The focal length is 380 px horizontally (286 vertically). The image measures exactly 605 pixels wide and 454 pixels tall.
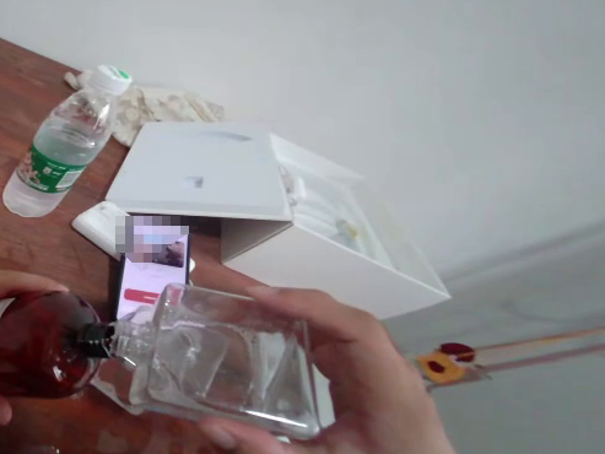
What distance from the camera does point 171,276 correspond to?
1.297 feet

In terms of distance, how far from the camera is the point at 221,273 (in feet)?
1.70

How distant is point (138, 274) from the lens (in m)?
0.37

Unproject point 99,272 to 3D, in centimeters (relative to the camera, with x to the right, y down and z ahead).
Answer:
(-18.8, 6.9, 37.2)

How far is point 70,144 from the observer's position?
0.29 m

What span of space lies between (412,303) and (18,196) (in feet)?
1.60

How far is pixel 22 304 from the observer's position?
18.0cm

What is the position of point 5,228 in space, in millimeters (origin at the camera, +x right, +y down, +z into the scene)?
(-271, 10, 315)

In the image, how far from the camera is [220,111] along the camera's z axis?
87.0 centimetres

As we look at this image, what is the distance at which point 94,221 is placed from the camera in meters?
0.39

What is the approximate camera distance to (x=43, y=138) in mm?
277

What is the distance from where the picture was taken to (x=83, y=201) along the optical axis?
42.1 cm

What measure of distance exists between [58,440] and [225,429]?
173 millimetres

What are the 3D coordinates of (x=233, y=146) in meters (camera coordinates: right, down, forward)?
(-0.083, -0.155, 0.596)
